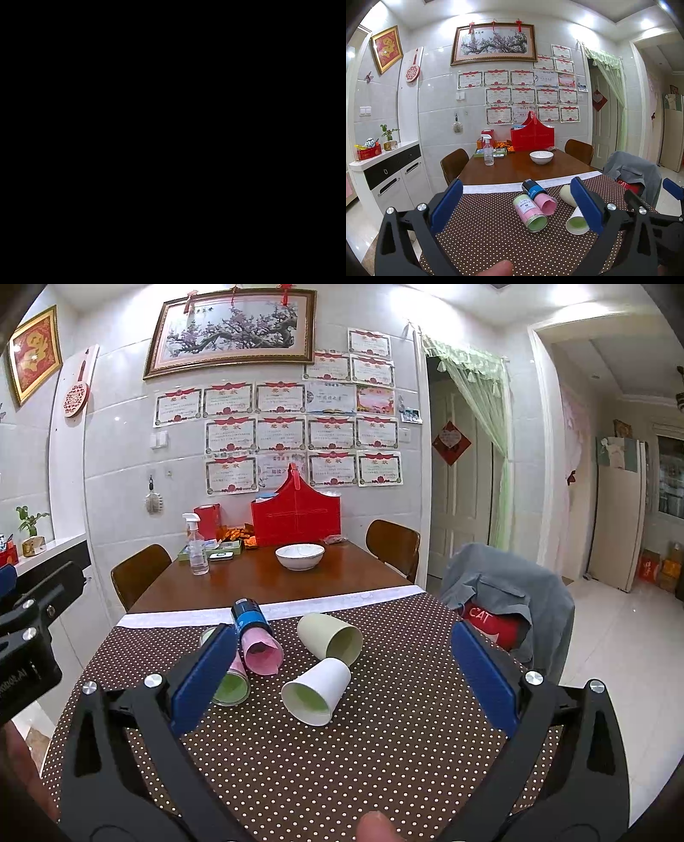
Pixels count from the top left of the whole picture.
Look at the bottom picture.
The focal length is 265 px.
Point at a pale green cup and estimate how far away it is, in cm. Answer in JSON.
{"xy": [328, 638], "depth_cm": 38.4}
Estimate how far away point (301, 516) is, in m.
1.189
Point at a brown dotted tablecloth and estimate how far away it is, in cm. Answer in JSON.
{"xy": [384, 747], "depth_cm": 25.8}
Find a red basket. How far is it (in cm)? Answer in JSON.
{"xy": [295, 516], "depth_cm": 118.0}
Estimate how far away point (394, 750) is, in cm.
25.0
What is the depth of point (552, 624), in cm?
48.9
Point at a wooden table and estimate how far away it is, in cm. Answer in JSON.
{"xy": [266, 581], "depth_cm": 78.6}
